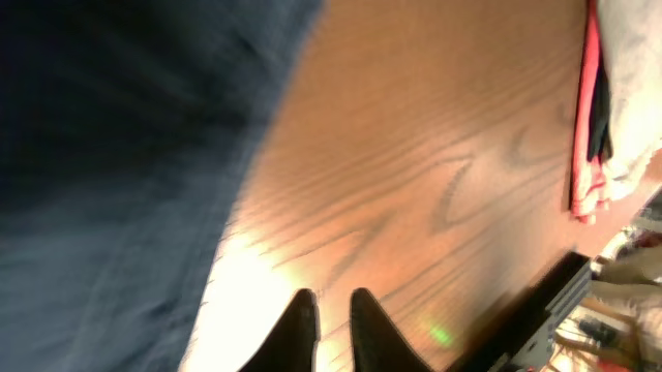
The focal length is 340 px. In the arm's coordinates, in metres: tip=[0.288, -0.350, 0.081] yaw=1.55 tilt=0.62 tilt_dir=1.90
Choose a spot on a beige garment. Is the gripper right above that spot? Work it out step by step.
Beige garment: pixel (628, 17)
Going straight down, the gripper lands at: (234, 218)
Error right in the picture ≈ 0.328 m
Error up in the picture ≈ 0.127 m
Picture right, in the arm's axes = (cos(yaw), sin(yaw)) = (cos(1.55), sin(1.55)) = (0.021, 1.000)
Picture up, in the arm's axes = (-sin(yaw), cos(yaw)) = (-1.000, 0.021)
Move = error right * picture right + error up * picture up = 0.328 * (0.021, 1.000) + 0.127 * (-1.000, 0.021) = (-0.120, 0.331) m
New position = tip + move = (0.288, -0.350) + (-0.120, 0.331) = (0.168, -0.019) m
Distance to move = sqrt((-0.120)^2 + 0.331^2) = 0.352 m
Lined up (within 0.02 m)? 0.352 >= 0.02, so no
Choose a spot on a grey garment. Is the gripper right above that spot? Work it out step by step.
Grey garment: pixel (143, 82)
Going straight down, the gripper lands at: (234, 218)
Error right in the picture ≈ -0.032 m
Error up in the picture ≈ 0.063 m
Picture right, in the arm's axes = (cos(yaw), sin(yaw)) = (cos(1.55), sin(1.55)) = (0.021, 1.000)
Picture up, in the arm's axes = (-sin(yaw), cos(yaw)) = (-1.000, 0.021)
Move = error right * picture right + error up * picture up = -0.032 * (0.021, 1.000) + 0.063 * (-1.000, 0.021) = (-0.064, -0.031) m
New position = tip + move = (0.288, -0.350) + (-0.064, -0.031) = (0.224, -0.381) m
Distance to move = sqrt((-0.064)^2 + (-0.031)^2) = 0.071 m
Lined up (within 0.02 m)? 0.071 >= 0.02, so no
